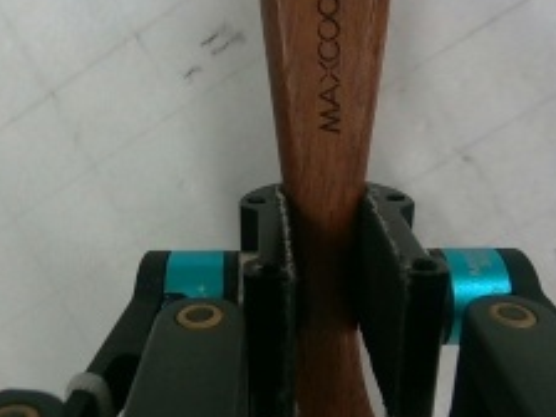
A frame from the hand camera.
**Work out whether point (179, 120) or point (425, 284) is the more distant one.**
point (179, 120)

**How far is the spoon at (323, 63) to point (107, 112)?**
5.8 centimeters

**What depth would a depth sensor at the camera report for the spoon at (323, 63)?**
7.9 centimeters

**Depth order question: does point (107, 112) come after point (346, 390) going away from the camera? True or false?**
true

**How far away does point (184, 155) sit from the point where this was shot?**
11.5 centimeters

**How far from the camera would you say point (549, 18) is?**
10.4 centimeters

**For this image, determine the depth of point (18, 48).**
11.9 centimeters

